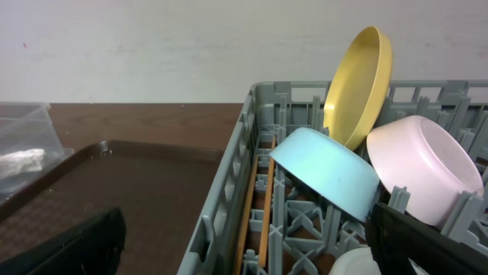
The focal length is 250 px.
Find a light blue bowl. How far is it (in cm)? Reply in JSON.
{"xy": [331, 169], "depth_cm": 22.0}
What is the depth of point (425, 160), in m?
0.221
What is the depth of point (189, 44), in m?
0.569
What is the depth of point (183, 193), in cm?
35.0
